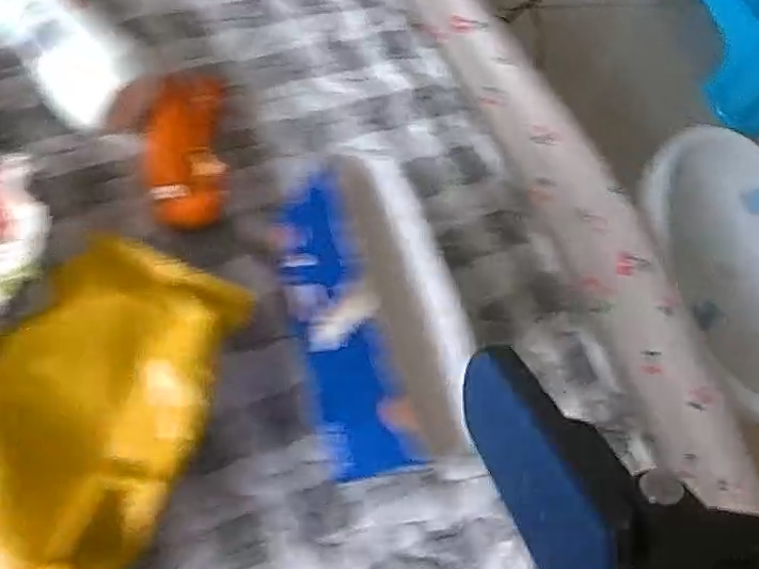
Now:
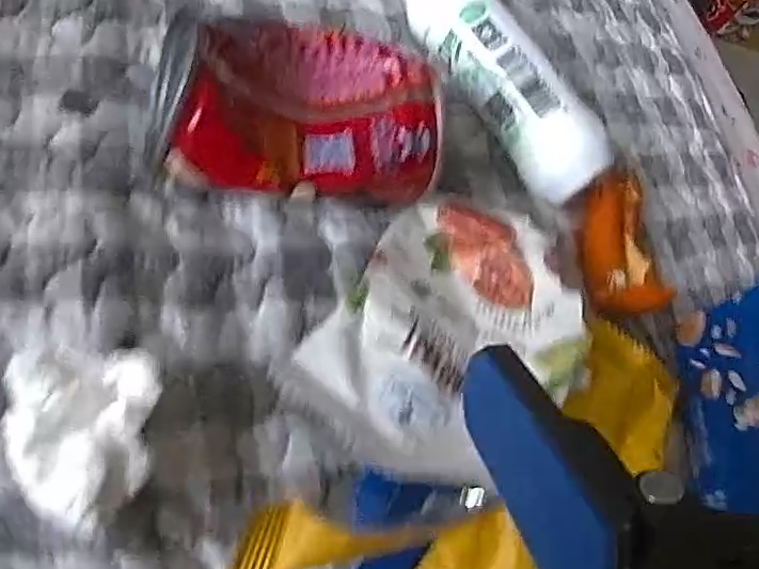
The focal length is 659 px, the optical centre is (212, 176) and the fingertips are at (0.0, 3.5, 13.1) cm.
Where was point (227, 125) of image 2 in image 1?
out of view
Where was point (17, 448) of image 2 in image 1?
out of view
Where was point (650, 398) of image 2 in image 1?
[172, 315]
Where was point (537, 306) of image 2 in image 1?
[20, 237]
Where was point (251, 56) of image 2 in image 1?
out of view
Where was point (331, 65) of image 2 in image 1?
out of view
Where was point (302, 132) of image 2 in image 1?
out of view
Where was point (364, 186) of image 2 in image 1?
out of view
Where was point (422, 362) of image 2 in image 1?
out of view
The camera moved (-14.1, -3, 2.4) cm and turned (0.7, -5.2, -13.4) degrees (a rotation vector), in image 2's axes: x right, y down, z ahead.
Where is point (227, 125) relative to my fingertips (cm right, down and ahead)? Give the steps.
In image 1: out of view, so can't triangulate
Depth: about 17.4 cm
Right of the camera = (x - centre x) * depth / focal length = (227 - 212) * 17.4 / 659 = 0.4 cm
Down from the camera = (y - centre y) * depth / focal length = (125 - 176) * 17.4 / 659 = -1.3 cm
Offset = (right, down, depth) - fingertips = (0.4, -1.3, 17.4) - (0.0, 3.5, 13.1) = (0.4, -4.8, 4.3) cm
Between the fingers? no
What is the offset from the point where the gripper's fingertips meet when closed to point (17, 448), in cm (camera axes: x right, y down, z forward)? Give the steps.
In image 1: out of view, so can't triangulate
Depth: about 14.1 cm
Right of the camera: about -4.6 cm
Down from the camera: about 6.4 cm
Offset = (right, down, depth) - fingertips = (-4.6, 6.4, 14.1) - (0.0, 3.5, 13.1) = (-4.6, 2.9, 1.0) cm
Between the fingers? no
